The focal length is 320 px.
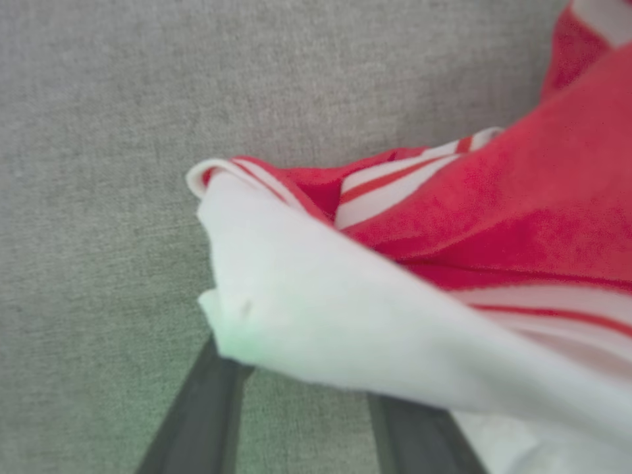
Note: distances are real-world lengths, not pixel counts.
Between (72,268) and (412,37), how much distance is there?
0.129 meters

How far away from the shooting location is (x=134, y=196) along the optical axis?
0.098 meters

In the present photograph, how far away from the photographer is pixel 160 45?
3.93 inches

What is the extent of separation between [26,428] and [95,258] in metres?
0.062

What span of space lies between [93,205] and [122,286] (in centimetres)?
2.7

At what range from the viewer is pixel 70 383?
100 mm

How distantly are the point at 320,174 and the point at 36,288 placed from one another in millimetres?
97

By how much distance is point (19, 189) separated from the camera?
0.099m

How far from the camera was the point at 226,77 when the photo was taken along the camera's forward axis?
0.099 metres

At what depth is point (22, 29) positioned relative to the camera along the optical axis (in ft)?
0.333

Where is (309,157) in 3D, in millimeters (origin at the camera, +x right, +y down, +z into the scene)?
(-2, -24, 99)

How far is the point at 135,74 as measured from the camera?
10.0 centimetres

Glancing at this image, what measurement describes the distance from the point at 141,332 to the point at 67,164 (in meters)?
0.059

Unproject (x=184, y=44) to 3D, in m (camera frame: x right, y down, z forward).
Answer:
(-0.042, -0.062, 0.100)

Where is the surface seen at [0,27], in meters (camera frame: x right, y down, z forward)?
(-0.111, -0.073, 0.102)

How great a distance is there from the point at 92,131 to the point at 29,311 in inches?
2.41

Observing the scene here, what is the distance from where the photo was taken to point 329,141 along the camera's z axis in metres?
0.099

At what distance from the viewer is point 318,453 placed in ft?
0.340
